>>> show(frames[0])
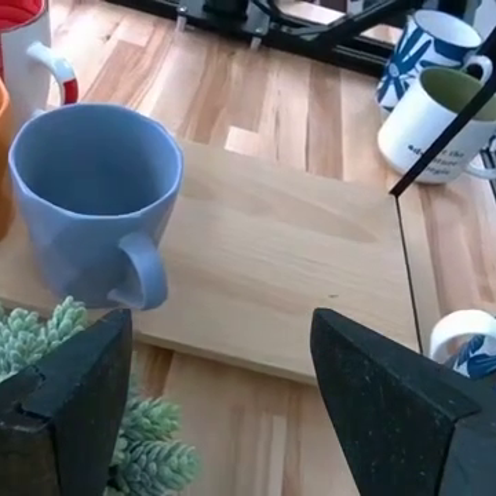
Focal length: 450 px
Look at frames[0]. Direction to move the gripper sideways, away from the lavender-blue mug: right.
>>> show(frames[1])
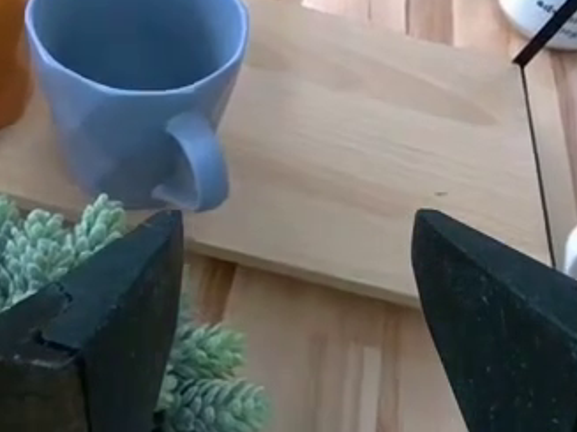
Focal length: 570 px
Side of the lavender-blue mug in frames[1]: left.
